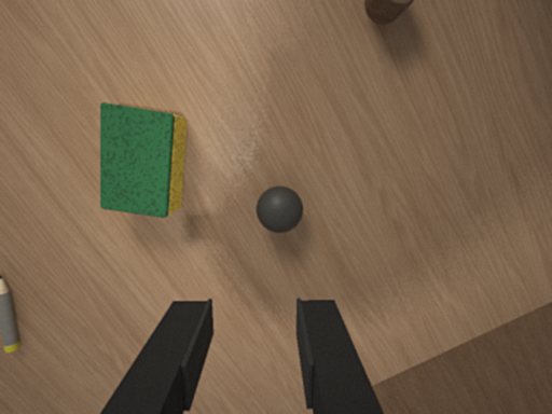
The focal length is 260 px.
**Tell me the distance from the viewpoint to the marker located at <8, 319>. Give it in centimetres.**
approximately 27.7 cm

**The surface at <228, 386> and the ball located at <279, 209>: which one is nearer to the camera?**
the ball located at <279, 209>

**Guess how far the sponge located at <141, 160> is from the lens. Give it in centimetres.**
approximately 21.1 cm

**Which is closer: the surface at <170, 98>, the surface at <206, 401>?**
the surface at <170, 98>

**Depth estimate for the surface at <309, 113>, please. Give it in centimetres.**
approximately 24.1 cm

**Is the surface at <346, 204> nearer than 50 cm to the camera or not? (Y/N)**
Y

**Please give distance of the sponge located at <141, 160> from the marker located at <8, 319>. Give it in centimetres.**
approximately 24.5 cm

